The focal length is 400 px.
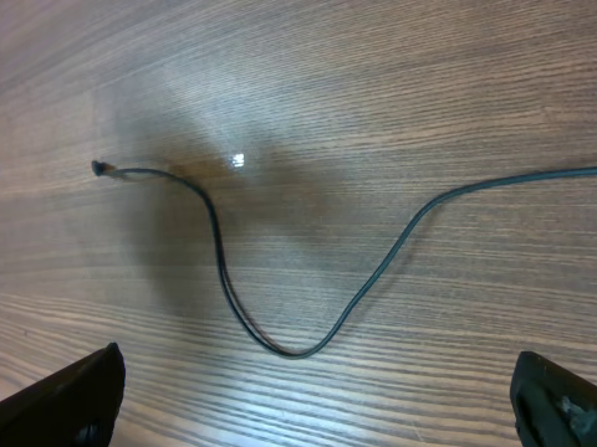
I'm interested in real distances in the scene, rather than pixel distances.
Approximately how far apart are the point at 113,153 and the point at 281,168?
0.20 m

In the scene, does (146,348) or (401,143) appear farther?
(146,348)

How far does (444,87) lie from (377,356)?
0.18 metres

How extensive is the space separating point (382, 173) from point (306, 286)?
10.0 centimetres

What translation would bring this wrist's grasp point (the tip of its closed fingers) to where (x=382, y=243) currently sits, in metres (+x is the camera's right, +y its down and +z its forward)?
(0.052, -0.021, 0.175)

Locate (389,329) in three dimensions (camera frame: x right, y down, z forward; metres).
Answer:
(0.062, 0.072, 0.269)

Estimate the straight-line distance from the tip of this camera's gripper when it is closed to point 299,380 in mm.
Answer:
228

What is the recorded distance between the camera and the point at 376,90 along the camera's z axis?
269 mm

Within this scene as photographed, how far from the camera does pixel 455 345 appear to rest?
24.8 centimetres

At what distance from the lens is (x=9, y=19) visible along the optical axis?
19.89 inches

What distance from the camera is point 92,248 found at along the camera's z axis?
1.413ft

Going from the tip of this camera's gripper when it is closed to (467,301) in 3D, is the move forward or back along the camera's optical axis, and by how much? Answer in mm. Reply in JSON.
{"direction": "forward", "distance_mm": 149}

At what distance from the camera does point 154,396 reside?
1.271 ft

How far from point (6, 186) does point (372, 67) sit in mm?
484

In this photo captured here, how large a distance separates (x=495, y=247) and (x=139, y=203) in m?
0.31

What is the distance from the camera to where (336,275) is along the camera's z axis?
0.29 metres

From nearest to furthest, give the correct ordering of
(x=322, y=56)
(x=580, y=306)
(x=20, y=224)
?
(x=580, y=306)
(x=322, y=56)
(x=20, y=224)

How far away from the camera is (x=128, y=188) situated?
399 millimetres

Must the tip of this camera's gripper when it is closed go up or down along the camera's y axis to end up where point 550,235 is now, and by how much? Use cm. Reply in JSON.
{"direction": "up", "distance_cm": 2.8}

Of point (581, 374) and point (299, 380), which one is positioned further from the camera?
point (299, 380)

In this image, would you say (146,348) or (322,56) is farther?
(146,348)

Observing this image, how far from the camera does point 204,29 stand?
1.134 feet

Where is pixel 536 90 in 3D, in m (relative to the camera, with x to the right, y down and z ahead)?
(0.135, -0.076, 0.221)

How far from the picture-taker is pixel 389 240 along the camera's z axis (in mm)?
268

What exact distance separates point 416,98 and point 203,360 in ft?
0.90

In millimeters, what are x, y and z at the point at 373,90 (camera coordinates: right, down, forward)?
(51, -90, 270)

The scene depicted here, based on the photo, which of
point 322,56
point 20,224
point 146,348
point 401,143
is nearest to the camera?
point 401,143
